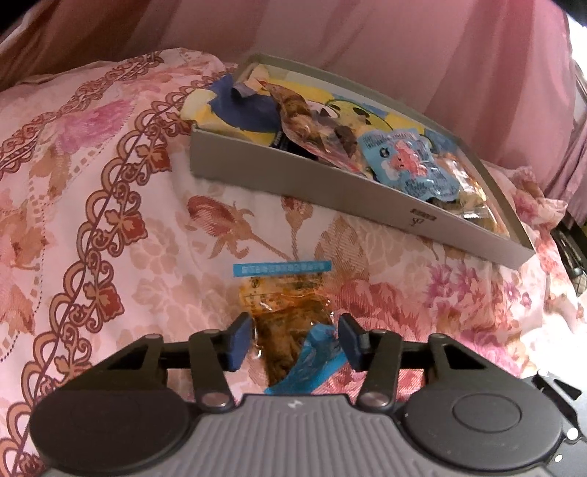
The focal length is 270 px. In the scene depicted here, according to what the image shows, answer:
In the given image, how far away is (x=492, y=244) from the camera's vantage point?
0.206 m

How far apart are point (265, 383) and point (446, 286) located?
16.8cm

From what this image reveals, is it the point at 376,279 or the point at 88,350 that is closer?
the point at 88,350

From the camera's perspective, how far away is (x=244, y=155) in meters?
0.157

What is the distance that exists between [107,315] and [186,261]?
0.059 m

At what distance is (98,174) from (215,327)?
0.427 feet

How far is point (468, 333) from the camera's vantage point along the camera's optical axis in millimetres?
225

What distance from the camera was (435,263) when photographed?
0.685ft

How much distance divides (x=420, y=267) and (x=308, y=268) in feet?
0.315

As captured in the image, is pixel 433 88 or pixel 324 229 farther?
pixel 433 88

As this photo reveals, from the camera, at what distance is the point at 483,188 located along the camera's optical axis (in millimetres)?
311

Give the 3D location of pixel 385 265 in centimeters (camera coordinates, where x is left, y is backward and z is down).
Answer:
(-6.7, -19.6, 0.7)

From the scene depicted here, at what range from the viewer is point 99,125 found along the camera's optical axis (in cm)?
15.2

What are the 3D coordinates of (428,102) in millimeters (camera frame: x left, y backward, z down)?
(-283, -464, -327)

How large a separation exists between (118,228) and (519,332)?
0.416 metres

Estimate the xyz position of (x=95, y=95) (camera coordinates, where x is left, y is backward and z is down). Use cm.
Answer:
(23.8, -21.5, -19.0)

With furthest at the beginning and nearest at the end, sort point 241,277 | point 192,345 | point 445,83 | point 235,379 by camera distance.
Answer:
point 445,83, point 241,277, point 235,379, point 192,345

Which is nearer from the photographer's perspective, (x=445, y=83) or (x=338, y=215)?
(x=338, y=215)

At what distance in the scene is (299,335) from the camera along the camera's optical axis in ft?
0.498

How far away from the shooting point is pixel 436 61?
38.3 cm

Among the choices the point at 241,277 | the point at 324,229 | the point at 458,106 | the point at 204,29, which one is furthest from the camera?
the point at 458,106

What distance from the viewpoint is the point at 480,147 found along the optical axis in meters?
0.463

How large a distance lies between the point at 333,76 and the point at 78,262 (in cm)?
36.9
